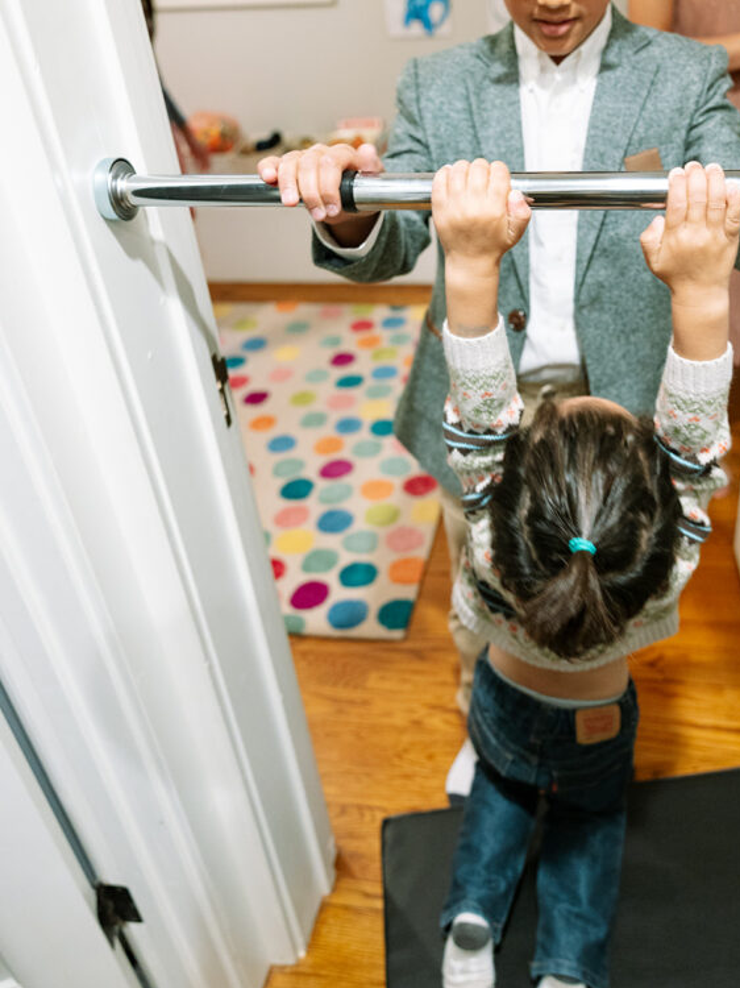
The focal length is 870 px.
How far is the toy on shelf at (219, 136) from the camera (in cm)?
267.4
